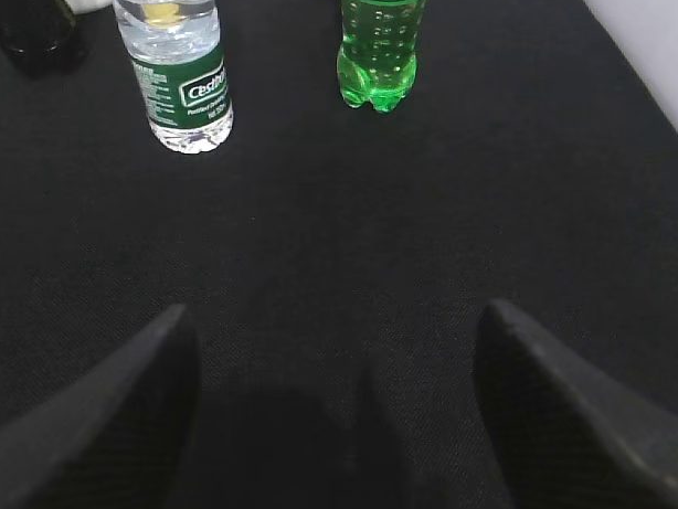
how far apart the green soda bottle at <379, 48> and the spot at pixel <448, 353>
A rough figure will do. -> 20 centimetres.
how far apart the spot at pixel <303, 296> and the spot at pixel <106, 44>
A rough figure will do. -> 29 centimetres.
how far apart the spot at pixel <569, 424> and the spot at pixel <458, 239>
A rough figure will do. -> 26 centimetres.
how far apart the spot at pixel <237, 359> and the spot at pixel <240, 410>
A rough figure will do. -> 3 centimetres.
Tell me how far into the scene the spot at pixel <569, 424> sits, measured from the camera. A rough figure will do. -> 8 centimetres.
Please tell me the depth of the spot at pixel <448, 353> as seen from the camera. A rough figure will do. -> 29 centimetres.
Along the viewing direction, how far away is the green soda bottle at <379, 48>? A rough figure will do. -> 35 centimetres.
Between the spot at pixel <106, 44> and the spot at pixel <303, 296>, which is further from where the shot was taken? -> The spot at pixel <106, 44>.
